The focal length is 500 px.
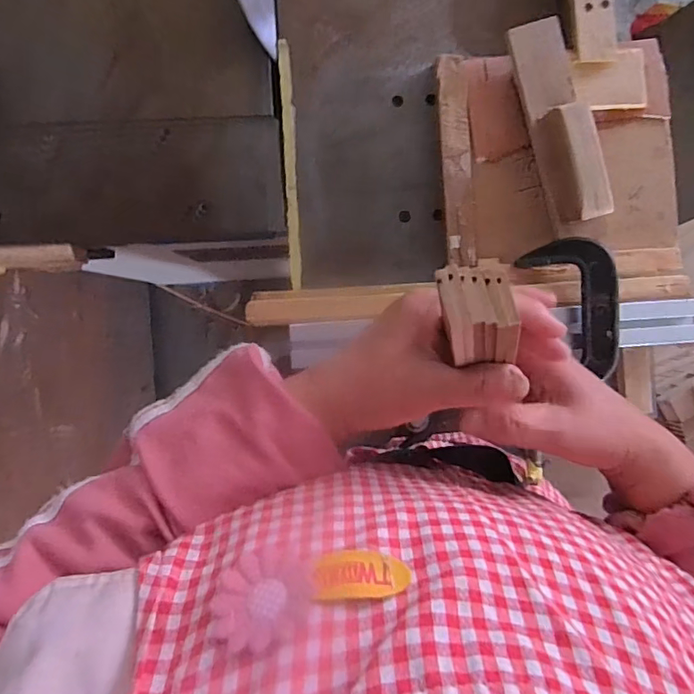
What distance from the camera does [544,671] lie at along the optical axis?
16.8cm

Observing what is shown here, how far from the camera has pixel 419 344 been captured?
10.03 inches

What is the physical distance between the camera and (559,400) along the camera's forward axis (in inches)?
11.26

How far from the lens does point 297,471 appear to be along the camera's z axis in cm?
27.0

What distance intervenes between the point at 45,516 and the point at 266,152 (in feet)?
1.14

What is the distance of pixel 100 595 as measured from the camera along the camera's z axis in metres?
0.22

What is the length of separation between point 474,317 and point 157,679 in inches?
6.90

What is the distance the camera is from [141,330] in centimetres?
116.8

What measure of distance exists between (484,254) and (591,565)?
0.974 feet

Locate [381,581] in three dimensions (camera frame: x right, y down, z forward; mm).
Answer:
(14, 90, 202)

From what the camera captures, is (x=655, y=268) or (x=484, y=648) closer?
(x=484, y=648)

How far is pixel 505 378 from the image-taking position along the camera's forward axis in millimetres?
240

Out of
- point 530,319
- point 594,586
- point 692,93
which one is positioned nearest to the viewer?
point 594,586

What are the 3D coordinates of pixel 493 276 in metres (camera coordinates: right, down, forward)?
(0.065, -0.032, 0.211)

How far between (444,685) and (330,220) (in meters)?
0.40

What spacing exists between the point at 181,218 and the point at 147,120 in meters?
0.10

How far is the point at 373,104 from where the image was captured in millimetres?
475

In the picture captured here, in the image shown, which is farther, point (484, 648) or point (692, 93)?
point (692, 93)

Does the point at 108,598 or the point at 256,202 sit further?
the point at 256,202

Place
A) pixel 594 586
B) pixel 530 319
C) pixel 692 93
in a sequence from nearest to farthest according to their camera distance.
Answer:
1. pixel 594 586
2. pixel 530 319
3. pixel 692 93

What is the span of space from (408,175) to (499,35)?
163 mm

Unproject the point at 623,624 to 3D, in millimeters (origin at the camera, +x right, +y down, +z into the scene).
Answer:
(108, 107, 196)

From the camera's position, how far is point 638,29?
3.630 ft
